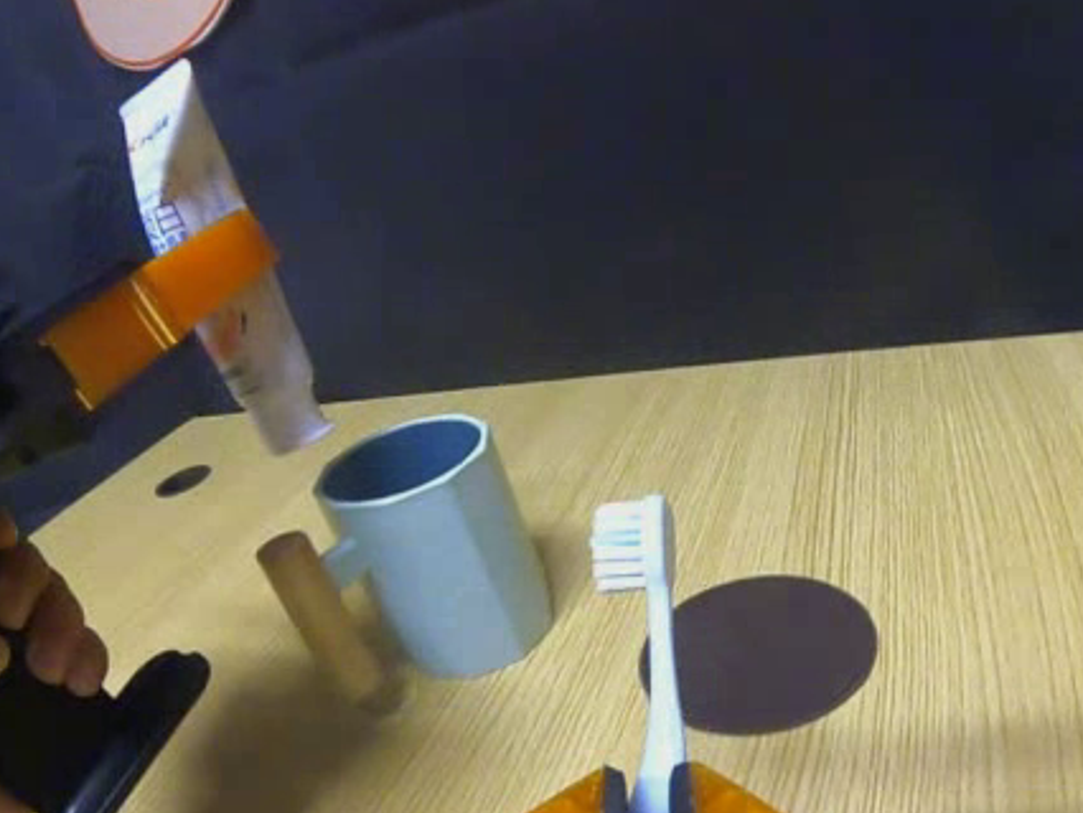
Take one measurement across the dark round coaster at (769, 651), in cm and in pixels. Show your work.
Physical size ≈ 7.7 cm
Edge pixels: (677, 669), (876, 636)
Apparent size = √((876 - 677)² + (669 - 636)²) = 202 px
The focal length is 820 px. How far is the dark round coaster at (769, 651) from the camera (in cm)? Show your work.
Depth = focal length × physical size / apparent size = 820 × 7.7 / 202 = 31.3 cm
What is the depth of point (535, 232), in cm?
53.3
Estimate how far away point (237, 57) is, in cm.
49.5
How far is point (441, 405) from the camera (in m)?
0.622
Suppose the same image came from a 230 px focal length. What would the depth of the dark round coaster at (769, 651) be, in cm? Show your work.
Depth = focal length × physical size / apparent size = 230 × 7.7 / 202 = 8.8 cm
